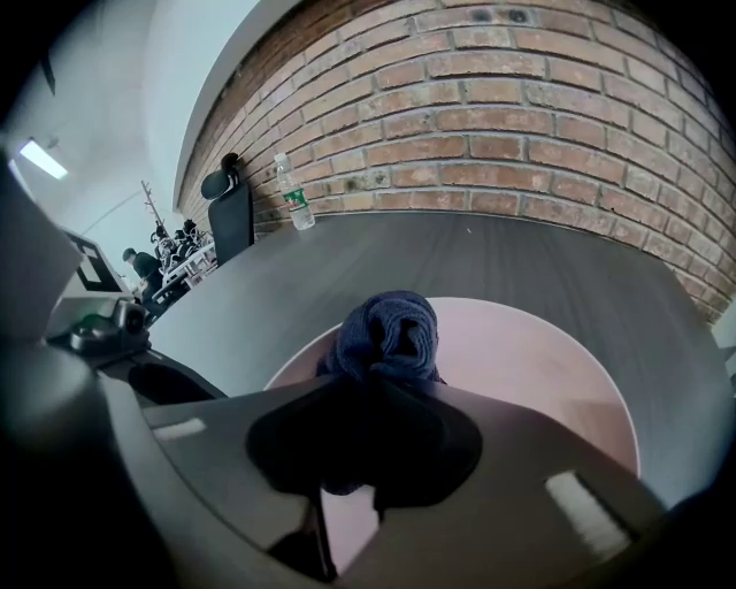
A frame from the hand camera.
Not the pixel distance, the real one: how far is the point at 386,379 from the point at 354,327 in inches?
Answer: 1.4 inches.
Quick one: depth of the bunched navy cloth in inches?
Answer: 4.0 inches.
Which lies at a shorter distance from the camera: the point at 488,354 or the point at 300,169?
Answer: The point at 488,354.
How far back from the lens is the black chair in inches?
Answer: 25.0 inches.
